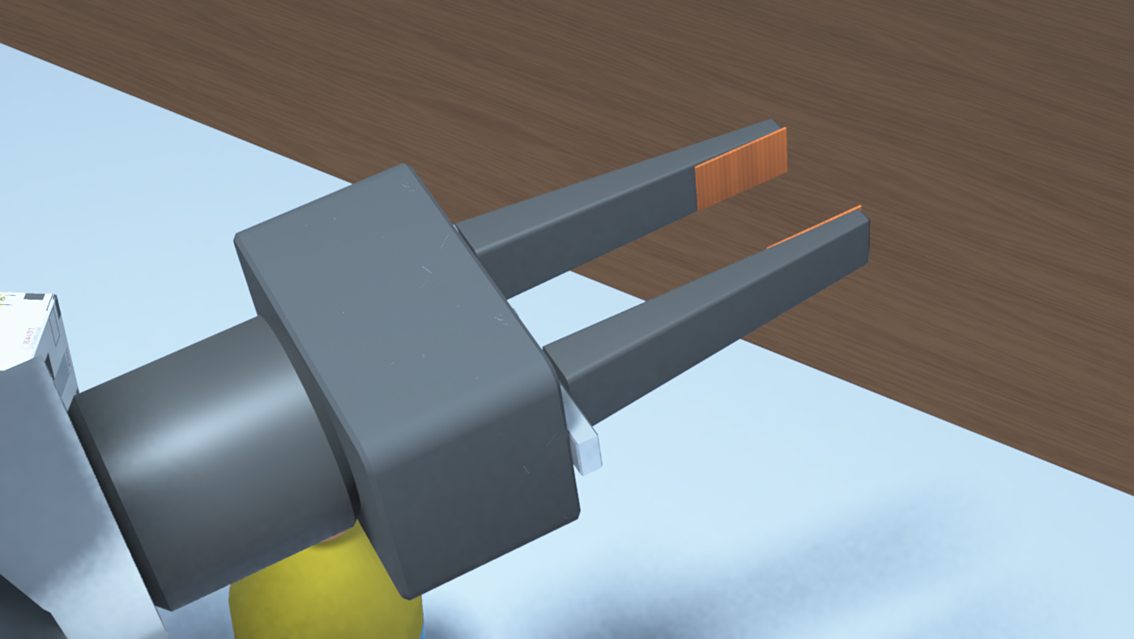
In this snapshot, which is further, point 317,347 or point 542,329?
point 542,329

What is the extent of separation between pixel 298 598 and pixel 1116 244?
1.499m

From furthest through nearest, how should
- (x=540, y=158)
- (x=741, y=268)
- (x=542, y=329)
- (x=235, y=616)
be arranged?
(x=540, y=158), (x=542, y=329), (x=235, y=616), (x=741, y=268)

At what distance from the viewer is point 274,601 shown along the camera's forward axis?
646 mm

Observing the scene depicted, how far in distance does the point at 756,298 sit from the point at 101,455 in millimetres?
163

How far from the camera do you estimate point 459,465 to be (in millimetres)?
433

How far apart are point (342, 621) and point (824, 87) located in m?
1.625

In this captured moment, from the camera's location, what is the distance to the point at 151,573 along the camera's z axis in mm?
433

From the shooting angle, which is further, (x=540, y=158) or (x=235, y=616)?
(x=540, y=158)

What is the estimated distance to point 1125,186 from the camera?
2049mm

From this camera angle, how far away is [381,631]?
0.652 m

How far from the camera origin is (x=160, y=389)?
43.9 centimetres

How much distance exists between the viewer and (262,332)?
0.449 metres

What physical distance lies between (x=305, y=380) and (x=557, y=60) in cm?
180.7

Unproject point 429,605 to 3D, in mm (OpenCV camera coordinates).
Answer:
(-60, 125, 827)

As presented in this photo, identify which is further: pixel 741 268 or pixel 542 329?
pixel 542 329

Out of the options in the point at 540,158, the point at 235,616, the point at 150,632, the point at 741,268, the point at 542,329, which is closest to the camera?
the point at 150,632

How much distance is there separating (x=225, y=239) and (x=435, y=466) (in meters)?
0.607

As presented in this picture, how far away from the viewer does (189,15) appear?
2285 millimetres

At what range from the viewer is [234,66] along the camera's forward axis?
220.5 centimetres

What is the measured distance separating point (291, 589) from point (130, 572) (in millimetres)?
228

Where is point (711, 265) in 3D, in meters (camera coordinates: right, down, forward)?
(0.149, -0.055, 1.946)

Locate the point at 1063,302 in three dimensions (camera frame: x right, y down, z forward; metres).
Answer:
(0.499, -0.017, 1.907)
